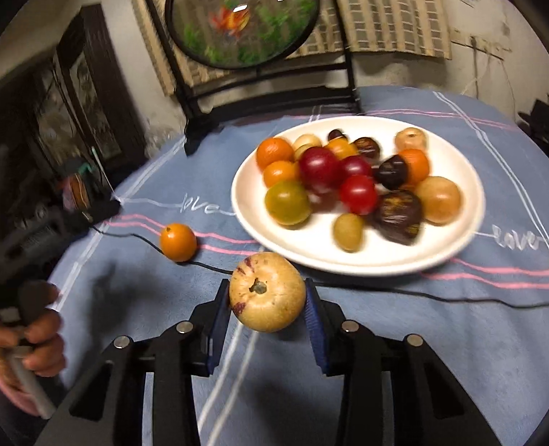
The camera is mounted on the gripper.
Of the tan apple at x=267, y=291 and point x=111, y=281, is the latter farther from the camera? yep
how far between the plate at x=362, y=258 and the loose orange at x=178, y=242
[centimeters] roughly 16.1 centimeters
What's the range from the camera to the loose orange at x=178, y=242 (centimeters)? roughly 19.3 centimeters
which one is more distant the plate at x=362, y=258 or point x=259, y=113 point x=259, y=113
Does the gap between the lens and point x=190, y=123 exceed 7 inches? yep
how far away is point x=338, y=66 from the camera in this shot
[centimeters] roughly 31.5 centimeters
